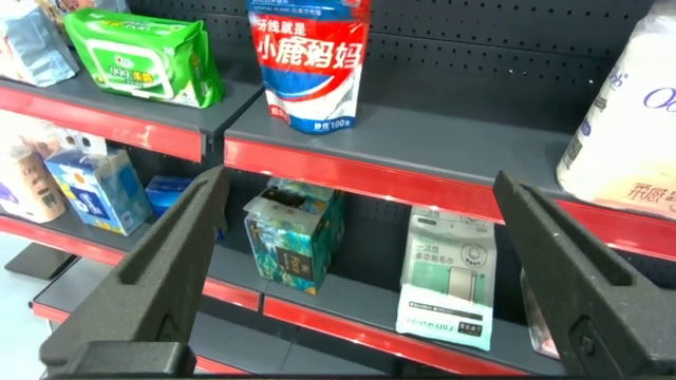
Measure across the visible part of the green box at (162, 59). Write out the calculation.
True size ~ 18.2 cm
Edge pixels: (78, 50), (214, 66)
Size in pixels = sqrt((214 - 78)**2 + (66 - 50)**2) = 137 px
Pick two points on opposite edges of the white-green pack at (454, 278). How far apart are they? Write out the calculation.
True size ~ 16.5 cm
Edge pixels: (403, 272), (493, 284)
Size in pixels = sqrt((493 - 403)**2 + (284 - 272)**2) = 91 px
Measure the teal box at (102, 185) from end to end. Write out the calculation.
True size ~ 18.7 cm
Edge pixels: (81, 152), (132, 231)
Size in pixels = sqrt((132 - 81)**2 + (231 - 152)**2) = 94 px
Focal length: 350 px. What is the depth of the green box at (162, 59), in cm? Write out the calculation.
Depth = focal length * true size / size in pixels = 350 * 18.2 / 137 = 46.5 cm
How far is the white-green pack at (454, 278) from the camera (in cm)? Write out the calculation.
Depth = focal length * true size / size in pixels = 350 * 16.5 / 91 = 63.5 cm
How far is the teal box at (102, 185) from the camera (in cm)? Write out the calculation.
Depth = focal length * true size / size in pixels = 350 * 18.7 / 94 = 69.6 cm
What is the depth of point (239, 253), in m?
0.747
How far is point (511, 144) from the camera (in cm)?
43.9
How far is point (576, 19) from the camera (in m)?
0.492
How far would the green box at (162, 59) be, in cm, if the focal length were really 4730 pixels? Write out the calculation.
Depth = focal length * true size / size in pixels = 4730 * 18.2 / 137 = 628.4 cm
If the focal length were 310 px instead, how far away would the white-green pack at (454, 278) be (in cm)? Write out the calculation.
Depth = focal length * true size / size in pixels = 310 * 16.5 / 91 = 56.2 cm
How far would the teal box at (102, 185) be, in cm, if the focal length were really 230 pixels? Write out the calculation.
Depth = focal length * true size / size in pixels = 230 * 18.7 / 94 = 45.8 cm
